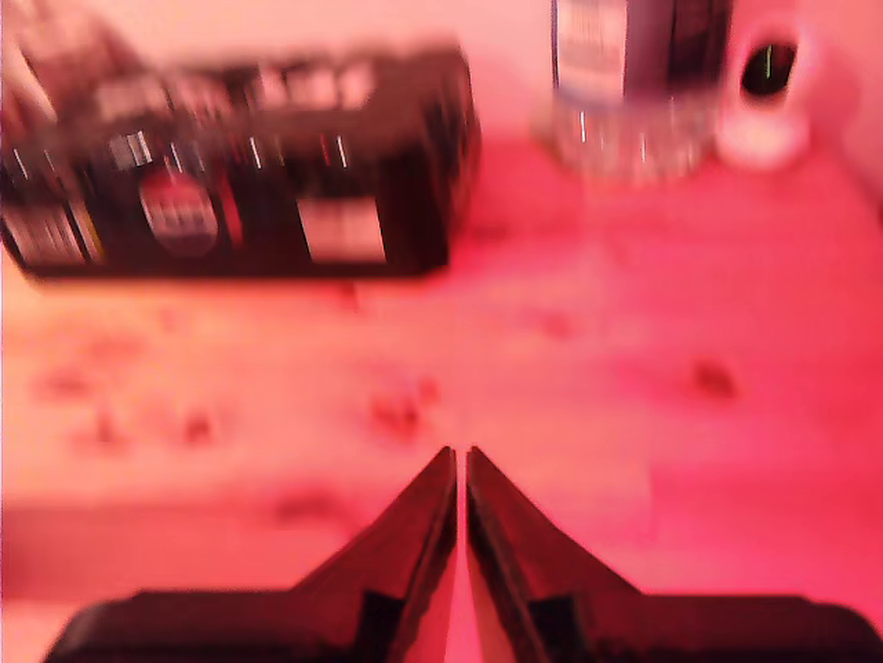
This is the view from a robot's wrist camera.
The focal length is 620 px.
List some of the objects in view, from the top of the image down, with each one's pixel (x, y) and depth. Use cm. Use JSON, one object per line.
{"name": "clear plastic bottle", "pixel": [638, 82], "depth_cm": 52.1}
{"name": "white webcam", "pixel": [763, 125], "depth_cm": 56.3}
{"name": "black box", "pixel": [364, 163], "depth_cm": 43.9}

